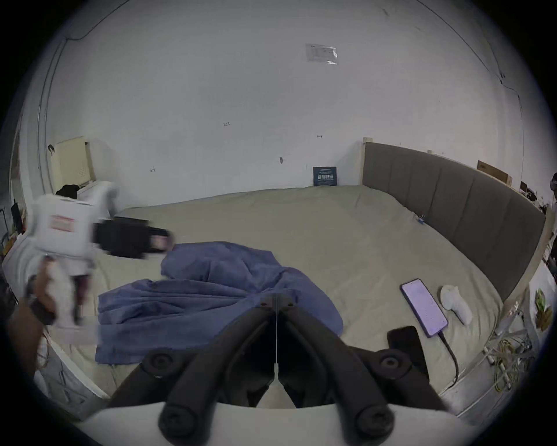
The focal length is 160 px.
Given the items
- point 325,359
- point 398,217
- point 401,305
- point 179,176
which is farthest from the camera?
point 179,176

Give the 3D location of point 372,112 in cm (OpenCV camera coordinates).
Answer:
(68.3, -81.0, 90.1)

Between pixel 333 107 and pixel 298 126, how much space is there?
289mm

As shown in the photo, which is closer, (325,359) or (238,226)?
(325,359)

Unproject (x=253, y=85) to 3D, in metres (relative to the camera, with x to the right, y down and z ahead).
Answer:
(-0.161, -0.870, 0.796)

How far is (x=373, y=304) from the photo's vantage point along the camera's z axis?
30.6 cm

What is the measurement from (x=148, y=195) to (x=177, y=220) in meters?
0.649

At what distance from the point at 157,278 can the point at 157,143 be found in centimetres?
102.1

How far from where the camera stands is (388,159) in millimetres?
729

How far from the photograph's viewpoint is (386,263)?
15.81 inches

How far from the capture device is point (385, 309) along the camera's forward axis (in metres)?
0.288

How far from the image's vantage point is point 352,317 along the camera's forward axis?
11.40 inches

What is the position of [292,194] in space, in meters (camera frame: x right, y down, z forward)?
(0.078, -0.166, 0.933)

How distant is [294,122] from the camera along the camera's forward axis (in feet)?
3.078

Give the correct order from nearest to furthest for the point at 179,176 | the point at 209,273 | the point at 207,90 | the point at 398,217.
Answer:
the point at 209,273
the point at 398,217
the point at 207,90
the point at 179,176

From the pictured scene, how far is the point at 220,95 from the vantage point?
2.637 feet

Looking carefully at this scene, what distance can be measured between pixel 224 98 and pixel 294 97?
1.461 feet

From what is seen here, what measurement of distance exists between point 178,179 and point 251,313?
1239mm

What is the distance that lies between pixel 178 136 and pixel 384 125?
150.5cm

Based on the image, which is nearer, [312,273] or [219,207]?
[312,273]

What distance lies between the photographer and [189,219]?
74.5 centimetres

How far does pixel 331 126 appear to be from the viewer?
0.959 metres

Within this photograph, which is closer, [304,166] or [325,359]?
[325,359]
